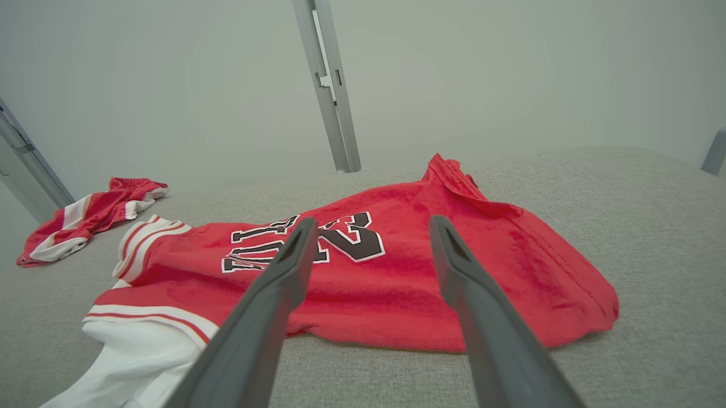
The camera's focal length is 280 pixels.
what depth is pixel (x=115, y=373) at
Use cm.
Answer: 18.5 cm.
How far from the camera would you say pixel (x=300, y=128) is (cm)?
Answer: 75.6 cm.
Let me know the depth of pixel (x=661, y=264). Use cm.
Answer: 21.2 cm.
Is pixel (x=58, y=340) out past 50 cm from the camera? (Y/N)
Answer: N.
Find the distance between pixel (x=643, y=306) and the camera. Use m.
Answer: 0.187 m.
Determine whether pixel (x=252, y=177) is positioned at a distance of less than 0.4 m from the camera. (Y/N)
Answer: N.
